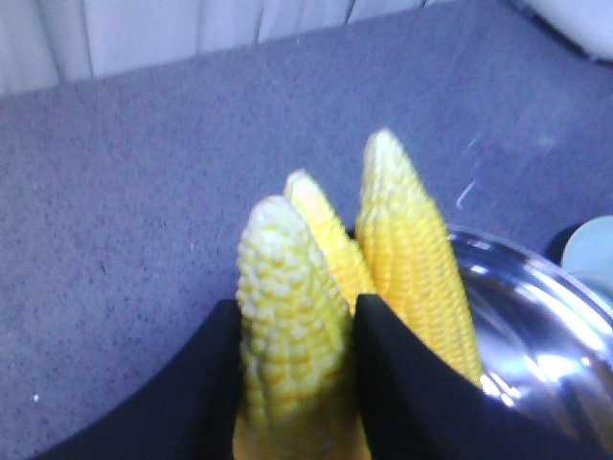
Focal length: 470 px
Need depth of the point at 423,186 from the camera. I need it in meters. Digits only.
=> 0.461
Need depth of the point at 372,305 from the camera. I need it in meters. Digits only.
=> 0.109
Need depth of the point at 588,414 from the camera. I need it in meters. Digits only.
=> 0.252
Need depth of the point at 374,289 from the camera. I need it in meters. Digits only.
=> 0.204
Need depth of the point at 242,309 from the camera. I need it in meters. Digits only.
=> 0.107
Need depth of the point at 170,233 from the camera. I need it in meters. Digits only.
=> 0.379
